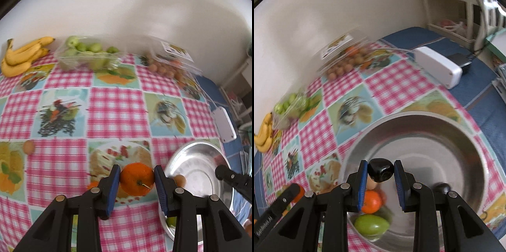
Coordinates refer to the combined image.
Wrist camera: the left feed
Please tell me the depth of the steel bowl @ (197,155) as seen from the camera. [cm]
roughly 23.5cm

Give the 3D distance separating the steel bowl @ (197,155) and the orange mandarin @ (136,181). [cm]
roughly 20.5cm

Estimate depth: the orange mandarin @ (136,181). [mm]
roughly 104mm

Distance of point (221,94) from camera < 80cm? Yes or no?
yes

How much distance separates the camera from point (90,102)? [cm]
roughly 24.3cm

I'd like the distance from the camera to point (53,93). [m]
roughly 0.233m

